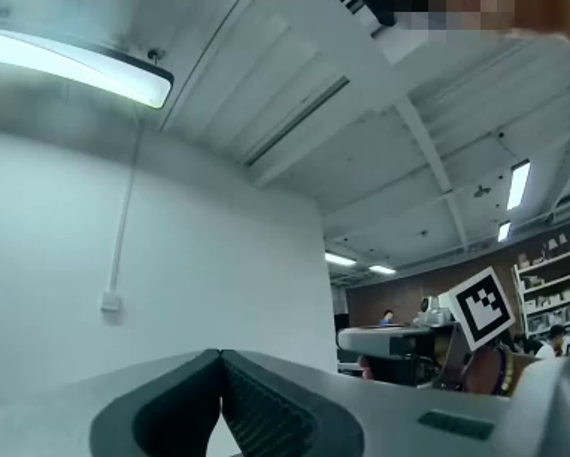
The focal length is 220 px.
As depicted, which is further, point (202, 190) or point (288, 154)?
point (288, 154)

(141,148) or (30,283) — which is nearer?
(30,283)

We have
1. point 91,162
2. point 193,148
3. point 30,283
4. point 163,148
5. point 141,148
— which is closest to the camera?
point 30,283

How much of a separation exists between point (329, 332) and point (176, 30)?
260.0cm

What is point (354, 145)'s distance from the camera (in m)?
2.078

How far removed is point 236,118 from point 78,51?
1.129 m

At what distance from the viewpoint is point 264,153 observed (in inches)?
77.86

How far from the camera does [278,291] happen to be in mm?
1784

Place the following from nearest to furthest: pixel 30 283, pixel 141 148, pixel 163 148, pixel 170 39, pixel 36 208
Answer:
1. pixel 30 283
2. pixel 36 208
3. pixel 170 39
4. pixel 141 148
5. pixel 163 148

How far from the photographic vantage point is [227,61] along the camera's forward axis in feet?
3.804

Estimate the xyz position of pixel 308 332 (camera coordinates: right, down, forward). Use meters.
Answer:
(0.229, 0.891, 1.888)

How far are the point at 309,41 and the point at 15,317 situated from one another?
2.108 metres

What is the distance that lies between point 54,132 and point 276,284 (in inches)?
76.74

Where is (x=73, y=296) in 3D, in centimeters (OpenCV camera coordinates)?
(-98.9, 33.2, 74.0)

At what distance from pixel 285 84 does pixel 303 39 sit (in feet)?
1.047

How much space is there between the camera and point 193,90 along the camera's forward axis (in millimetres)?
1270

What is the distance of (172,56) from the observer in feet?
3.344

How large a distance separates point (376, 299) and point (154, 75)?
6880mm

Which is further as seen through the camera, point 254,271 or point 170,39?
point 254,271

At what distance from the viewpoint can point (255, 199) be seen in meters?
1.999

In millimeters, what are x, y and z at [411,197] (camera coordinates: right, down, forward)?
(1684, -404, 2978)

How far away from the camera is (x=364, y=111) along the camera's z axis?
143.7 cm

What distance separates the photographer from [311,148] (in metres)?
1.728
